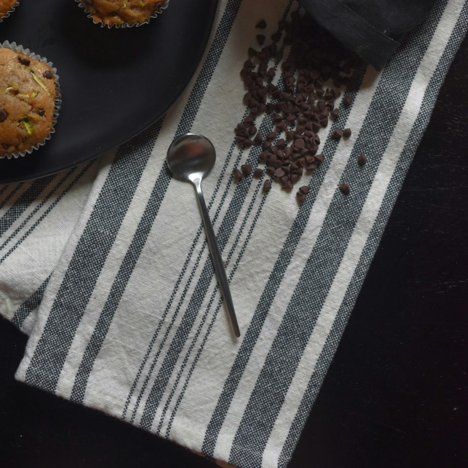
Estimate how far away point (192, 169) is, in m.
0.775
